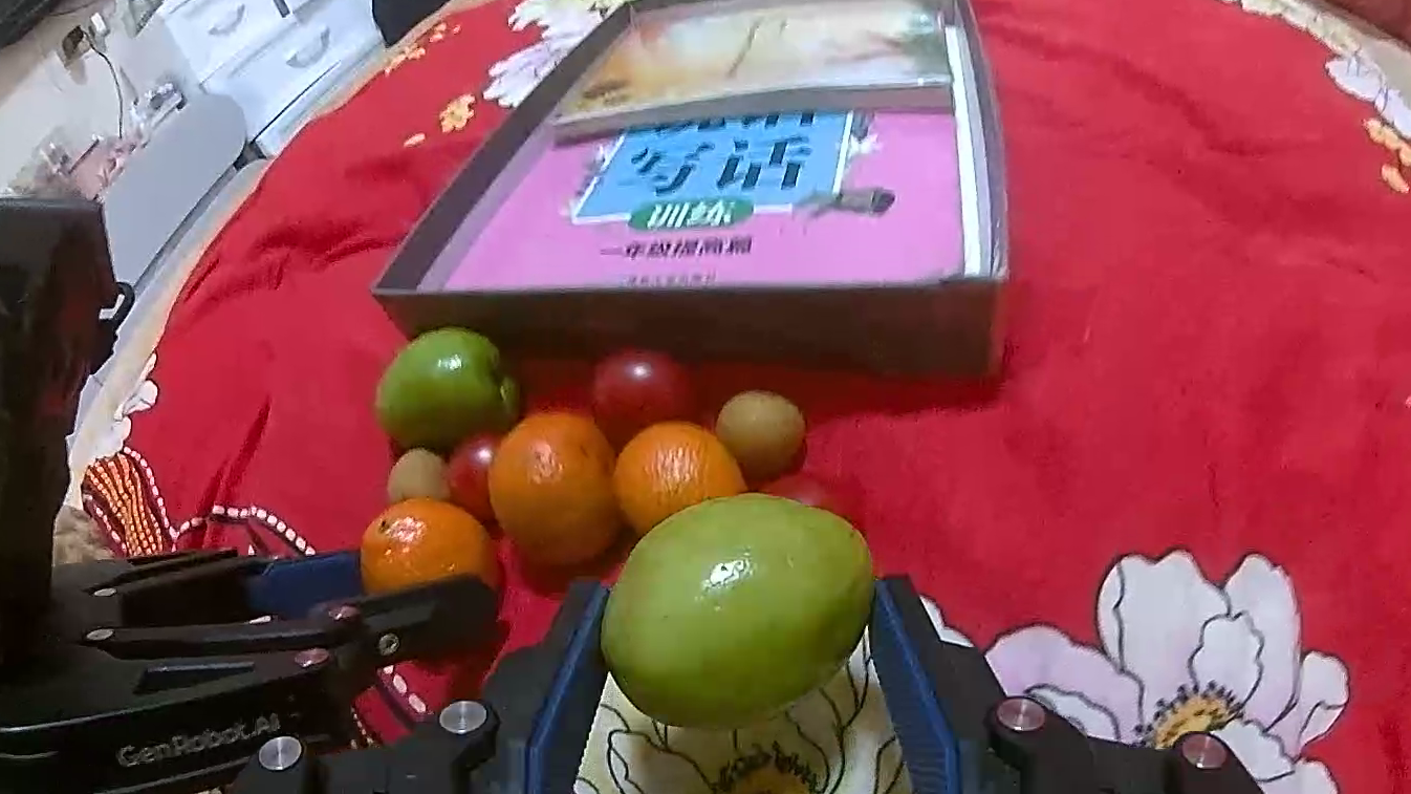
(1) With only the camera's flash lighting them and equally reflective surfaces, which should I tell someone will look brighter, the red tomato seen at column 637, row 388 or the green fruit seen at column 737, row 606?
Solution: the green fruit
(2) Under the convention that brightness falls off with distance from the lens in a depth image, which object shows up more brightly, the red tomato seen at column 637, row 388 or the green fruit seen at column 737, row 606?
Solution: the green fruit
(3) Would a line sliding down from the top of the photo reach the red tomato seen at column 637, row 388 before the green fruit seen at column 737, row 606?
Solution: yes
